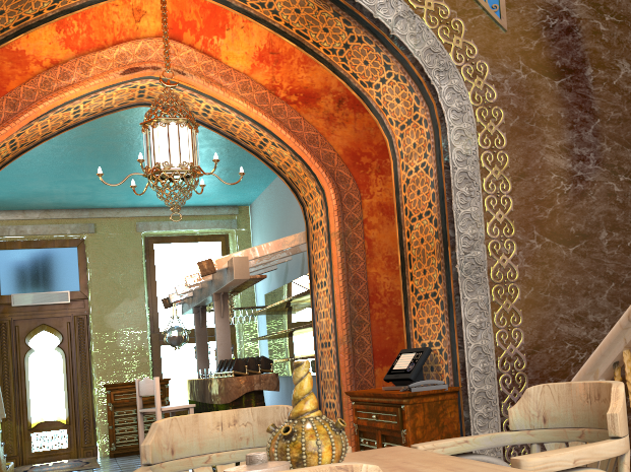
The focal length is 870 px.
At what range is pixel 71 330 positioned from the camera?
16530 millimetres

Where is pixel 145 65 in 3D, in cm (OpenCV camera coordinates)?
(-166, -167, 921)

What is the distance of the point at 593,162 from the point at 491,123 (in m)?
0.96

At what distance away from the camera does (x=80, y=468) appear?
14208 millimetres

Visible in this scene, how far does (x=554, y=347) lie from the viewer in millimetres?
6476

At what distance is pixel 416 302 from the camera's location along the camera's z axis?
7.11 m

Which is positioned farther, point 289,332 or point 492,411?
point 289,332

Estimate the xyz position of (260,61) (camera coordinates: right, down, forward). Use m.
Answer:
(-0.57, -1.82, 9.56)

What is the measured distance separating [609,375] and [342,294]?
14.5 ft

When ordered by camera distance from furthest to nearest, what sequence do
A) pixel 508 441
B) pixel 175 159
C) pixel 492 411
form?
pixel 175 159
pixel 492 411
pixel 508 441

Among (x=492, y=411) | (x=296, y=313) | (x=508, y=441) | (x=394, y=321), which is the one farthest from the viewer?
(x=296, y=313)

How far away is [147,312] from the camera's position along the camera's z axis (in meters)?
16.7

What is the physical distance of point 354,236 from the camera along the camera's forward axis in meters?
9.58

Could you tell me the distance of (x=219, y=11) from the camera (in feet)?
30.3

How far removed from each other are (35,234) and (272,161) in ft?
24.3

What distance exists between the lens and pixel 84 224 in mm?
16564

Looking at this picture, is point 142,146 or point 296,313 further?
point 296,313

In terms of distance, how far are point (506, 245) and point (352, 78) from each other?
6.61 ft

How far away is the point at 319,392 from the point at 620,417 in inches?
312

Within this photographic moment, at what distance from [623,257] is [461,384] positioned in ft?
5.77

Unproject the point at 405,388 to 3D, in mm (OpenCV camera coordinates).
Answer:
(707, 1176, 6621)

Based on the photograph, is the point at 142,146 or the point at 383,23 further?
the point at 142,146

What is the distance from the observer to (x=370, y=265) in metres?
9.58
